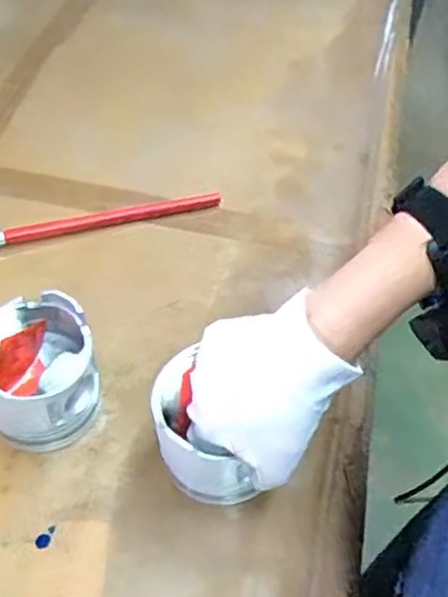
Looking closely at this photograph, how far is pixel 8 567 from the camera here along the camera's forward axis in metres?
0.467

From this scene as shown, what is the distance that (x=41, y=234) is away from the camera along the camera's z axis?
64.9 cm

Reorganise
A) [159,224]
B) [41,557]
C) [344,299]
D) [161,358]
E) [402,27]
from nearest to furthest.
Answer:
[344,299]
[41,557]
[161,358]
[159,224]
[402,27]

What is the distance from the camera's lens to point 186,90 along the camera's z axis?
868 millimetres

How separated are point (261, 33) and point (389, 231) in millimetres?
609

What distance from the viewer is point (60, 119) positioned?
0.842 m

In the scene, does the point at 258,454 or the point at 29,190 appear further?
the point at 29,190

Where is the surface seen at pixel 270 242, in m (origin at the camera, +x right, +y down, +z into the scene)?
(0.046, -0.056, 0.666)

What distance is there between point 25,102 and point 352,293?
58.2 centimetres

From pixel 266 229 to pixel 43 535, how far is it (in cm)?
35.4

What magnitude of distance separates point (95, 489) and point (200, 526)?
83mm

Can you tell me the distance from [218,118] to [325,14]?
0.898 ft

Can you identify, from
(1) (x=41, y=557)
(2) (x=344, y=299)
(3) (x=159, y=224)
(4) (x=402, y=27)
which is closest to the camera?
(2) (x=344, y=299)

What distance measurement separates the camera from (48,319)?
1.752 feet

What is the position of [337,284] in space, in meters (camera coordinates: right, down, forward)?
(0.069, -0.009, 0.412)

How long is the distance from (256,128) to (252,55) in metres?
0.165

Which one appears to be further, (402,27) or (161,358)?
(402,27)

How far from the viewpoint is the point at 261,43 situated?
91.9 centimetres

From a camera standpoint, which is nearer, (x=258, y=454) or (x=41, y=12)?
(x=258, y=454)

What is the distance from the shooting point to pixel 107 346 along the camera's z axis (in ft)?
1.960

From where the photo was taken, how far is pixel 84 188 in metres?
0.708

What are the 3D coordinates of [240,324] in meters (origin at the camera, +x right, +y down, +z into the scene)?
(0.011, 0.018, 0.452)

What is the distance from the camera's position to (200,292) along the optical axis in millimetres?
635
